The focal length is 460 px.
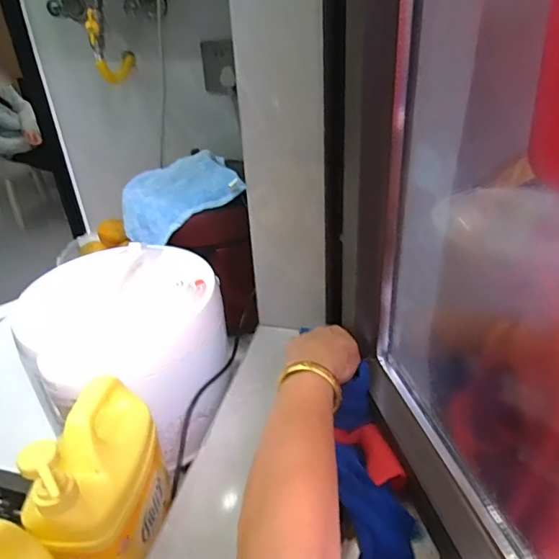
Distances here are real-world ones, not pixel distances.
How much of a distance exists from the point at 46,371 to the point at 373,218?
1.260 feet

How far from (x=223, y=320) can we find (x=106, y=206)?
0.644 m

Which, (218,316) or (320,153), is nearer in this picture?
(320,153)

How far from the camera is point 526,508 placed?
1.487 ft

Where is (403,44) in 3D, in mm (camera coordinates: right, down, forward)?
(100, -190, 371)

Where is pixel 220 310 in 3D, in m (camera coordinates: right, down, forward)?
(-0.080, 0.042, 0.622)

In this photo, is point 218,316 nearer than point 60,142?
Yes

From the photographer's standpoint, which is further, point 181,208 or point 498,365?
point 181,208

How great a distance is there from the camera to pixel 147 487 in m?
0.455

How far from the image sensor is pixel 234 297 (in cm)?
79.6

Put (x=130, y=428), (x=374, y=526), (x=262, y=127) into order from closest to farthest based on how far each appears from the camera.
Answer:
1. (x=374, y=526)
2. (x=130, y=428)
3. (x=262, y=127)

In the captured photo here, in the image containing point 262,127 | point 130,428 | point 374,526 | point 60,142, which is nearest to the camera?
point 374,526

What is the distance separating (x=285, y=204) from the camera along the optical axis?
1.829 ft

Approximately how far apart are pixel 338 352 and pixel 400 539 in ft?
0.585

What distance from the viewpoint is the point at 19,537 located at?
35.6 centimetres

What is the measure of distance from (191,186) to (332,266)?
0.318m

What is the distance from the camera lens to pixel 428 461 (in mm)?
424

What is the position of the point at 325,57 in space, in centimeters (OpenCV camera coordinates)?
(4.5, -21.4, 44.5)

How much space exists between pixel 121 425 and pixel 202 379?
0.160 m

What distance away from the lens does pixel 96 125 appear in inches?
39.95

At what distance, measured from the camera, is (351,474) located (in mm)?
452

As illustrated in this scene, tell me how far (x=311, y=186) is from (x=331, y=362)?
7.92 inches

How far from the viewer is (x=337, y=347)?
484 millimetres
